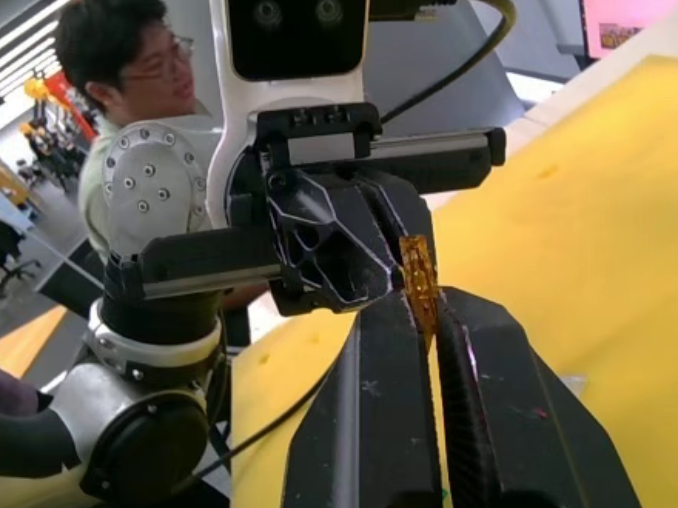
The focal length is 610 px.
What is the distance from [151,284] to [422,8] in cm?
12.0

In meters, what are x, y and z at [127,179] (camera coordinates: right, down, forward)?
(-0.091, -0.032, 0.264)

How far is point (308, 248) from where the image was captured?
14.1cm

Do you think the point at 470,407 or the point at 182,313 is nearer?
the point at 470,407

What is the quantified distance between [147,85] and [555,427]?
928 mm

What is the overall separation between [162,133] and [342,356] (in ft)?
0.698

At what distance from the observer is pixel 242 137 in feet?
0.646

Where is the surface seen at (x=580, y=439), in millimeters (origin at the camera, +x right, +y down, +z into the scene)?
(26, 20, 63)

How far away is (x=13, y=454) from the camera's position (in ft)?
0.924

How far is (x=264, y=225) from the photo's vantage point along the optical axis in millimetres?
183

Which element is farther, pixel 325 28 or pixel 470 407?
pixel 325 28

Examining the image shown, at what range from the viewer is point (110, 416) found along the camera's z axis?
29.7cm

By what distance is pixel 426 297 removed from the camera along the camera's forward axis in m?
0.094

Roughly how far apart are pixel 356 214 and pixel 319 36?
8.1 centimetres

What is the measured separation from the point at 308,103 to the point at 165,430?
192 millimetres

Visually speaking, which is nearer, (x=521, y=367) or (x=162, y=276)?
(x=521, y=367)

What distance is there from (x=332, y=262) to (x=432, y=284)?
1.58 inches

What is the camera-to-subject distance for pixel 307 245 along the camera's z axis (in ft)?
0.467

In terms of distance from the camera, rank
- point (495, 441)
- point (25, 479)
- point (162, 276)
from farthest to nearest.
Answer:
point (25, 479) → point (162, 276) → point (495, 441)

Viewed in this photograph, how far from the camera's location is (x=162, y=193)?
265mm

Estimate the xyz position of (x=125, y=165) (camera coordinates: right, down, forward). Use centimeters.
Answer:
(-9.2, -3.8, 26.3)

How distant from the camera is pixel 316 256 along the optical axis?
0.449 feet

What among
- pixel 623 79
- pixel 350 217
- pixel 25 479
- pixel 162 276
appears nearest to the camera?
pixel 350 217
